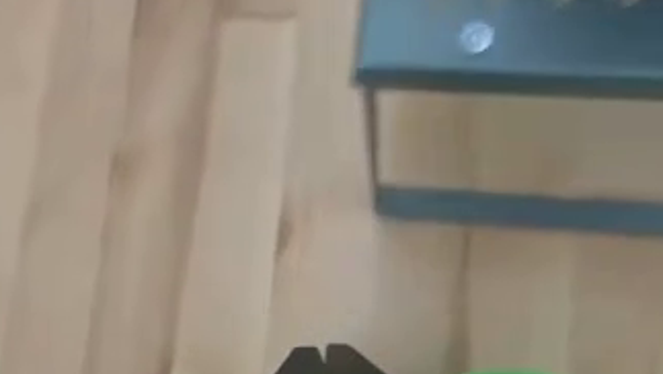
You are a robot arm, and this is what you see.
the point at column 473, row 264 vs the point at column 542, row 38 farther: The point at column 473, row 264
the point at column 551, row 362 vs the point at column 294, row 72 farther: The point at column 294, row 72
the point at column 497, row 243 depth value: 32 centimeters
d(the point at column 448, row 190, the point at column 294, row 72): 10 centimeters
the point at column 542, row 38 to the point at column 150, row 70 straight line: 24 centimeters
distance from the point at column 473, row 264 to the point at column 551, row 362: 6 centimeters
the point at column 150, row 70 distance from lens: 36 centimeters
